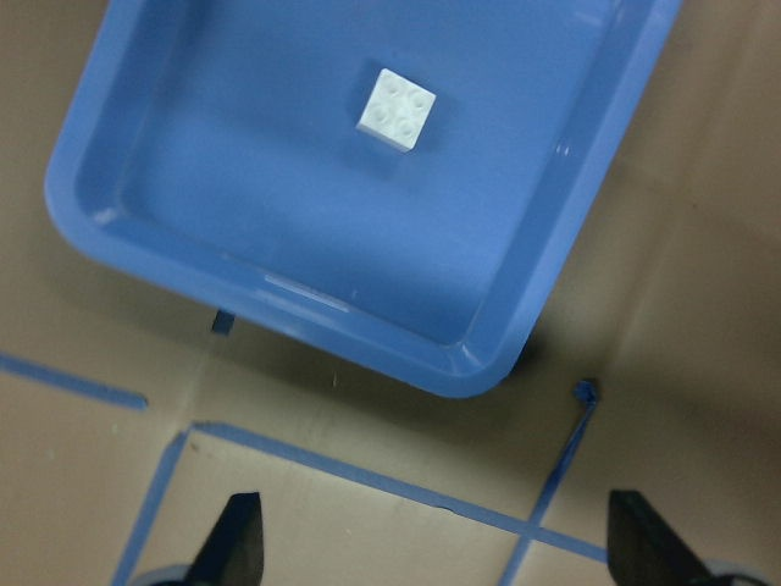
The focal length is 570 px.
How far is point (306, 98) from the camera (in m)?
0.32
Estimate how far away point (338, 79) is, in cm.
31.7
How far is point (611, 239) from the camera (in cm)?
36.0
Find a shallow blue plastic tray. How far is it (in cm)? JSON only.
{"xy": [215, 173], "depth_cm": 31.4}
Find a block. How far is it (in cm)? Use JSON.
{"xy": [399, 104], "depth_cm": 30.5}
